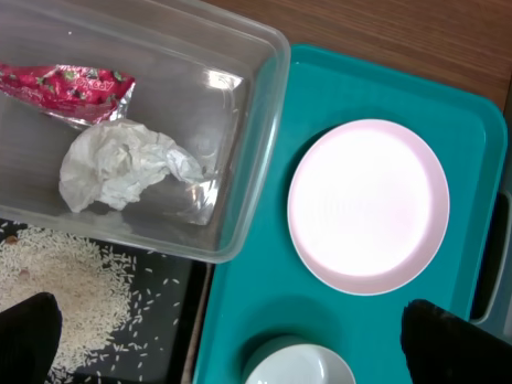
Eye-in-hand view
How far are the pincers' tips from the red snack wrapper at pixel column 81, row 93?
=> roughly 29.5 cm
